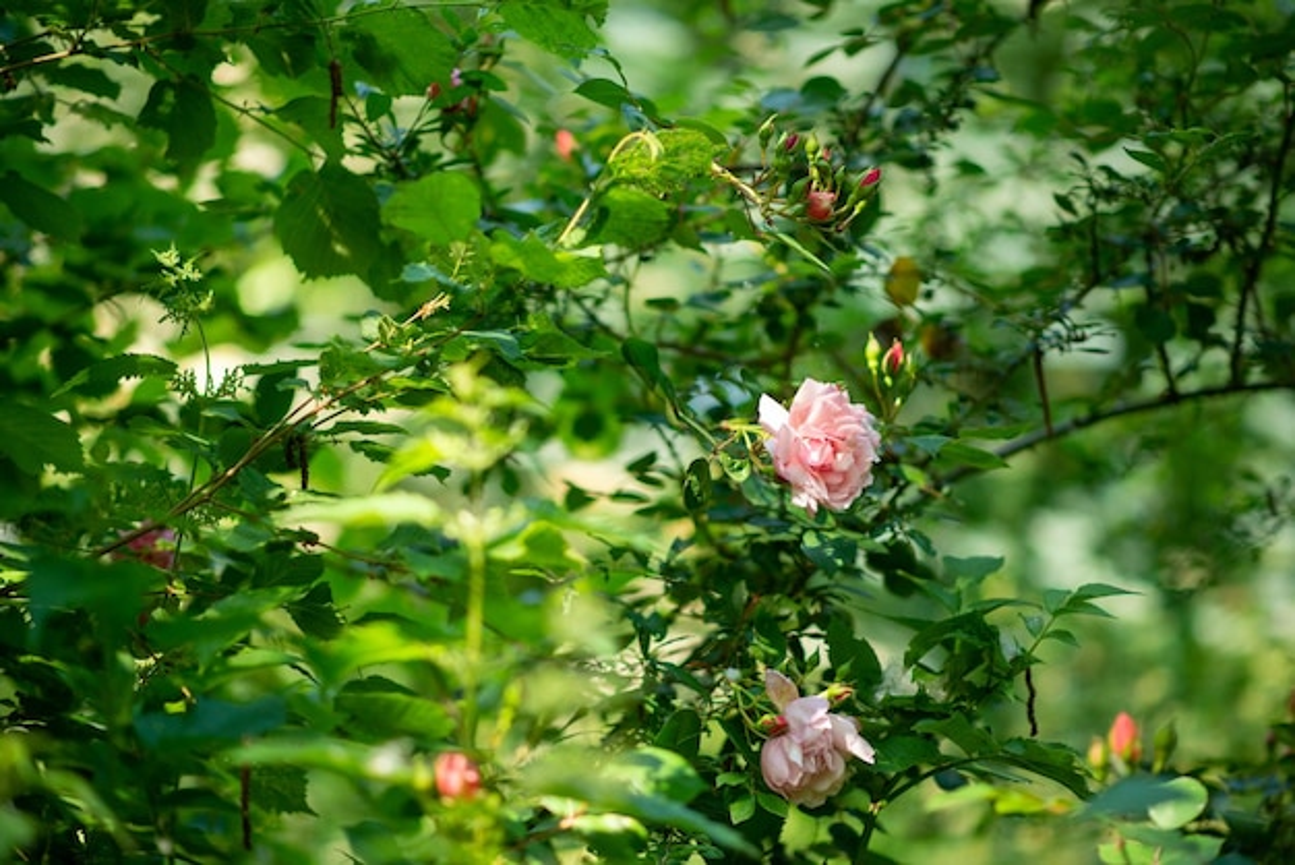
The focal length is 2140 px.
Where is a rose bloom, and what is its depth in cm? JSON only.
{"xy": [807, 746], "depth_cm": 112.6}
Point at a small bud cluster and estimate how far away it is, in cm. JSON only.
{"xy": [809, 181], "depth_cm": 120.7}
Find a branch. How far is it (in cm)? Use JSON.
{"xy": [1265, 241], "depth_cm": 150.0}
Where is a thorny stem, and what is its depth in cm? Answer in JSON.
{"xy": [265, 445], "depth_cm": 114.0}
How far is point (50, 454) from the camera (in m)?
1.13
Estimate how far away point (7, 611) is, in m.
1.14
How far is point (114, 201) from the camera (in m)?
1.63
